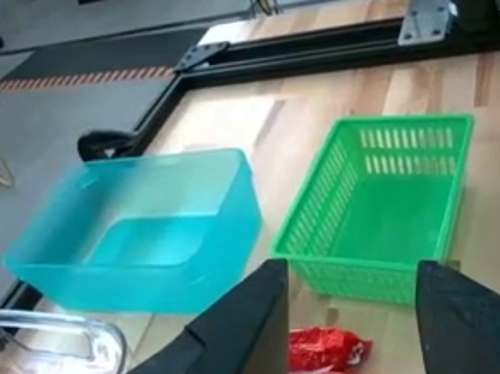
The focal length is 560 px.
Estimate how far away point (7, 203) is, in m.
2.408
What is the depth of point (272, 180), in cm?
52.1
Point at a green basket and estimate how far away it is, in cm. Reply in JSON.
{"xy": [370, 223], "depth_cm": 43.8}
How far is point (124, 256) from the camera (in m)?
0.502
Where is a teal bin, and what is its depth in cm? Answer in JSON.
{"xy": [136, 242], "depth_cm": 51.0}
